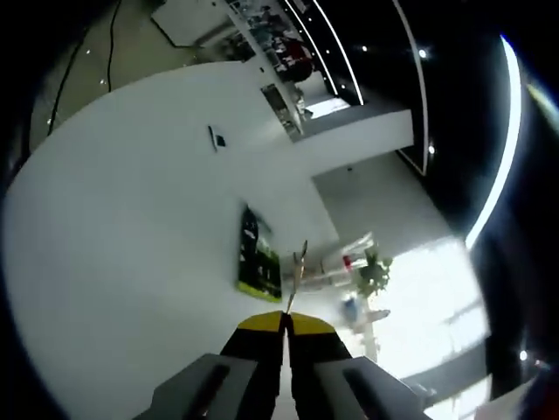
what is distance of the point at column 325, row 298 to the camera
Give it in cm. 60.9 centimetres
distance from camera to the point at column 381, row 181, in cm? 303.0 centimetres
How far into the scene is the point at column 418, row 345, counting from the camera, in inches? 63.0 inches
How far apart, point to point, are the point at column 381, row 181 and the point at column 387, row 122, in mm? 1174 millimetres
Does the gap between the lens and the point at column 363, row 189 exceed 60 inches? yes
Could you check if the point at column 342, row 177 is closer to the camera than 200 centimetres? no
